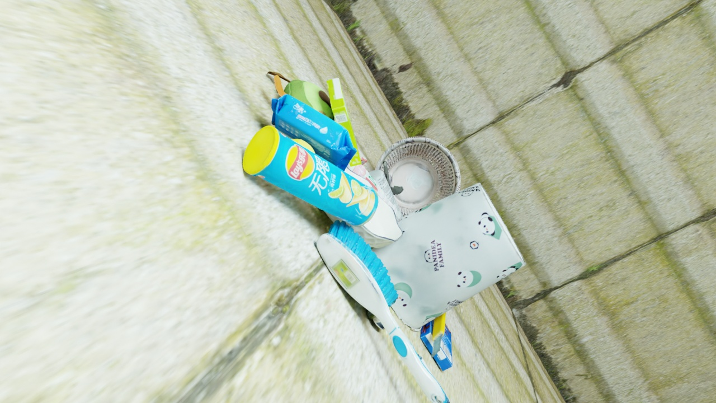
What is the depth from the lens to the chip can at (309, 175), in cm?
75.2
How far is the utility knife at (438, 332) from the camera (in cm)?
102.3
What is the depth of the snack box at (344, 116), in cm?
97.5
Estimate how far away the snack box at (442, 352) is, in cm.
109.8
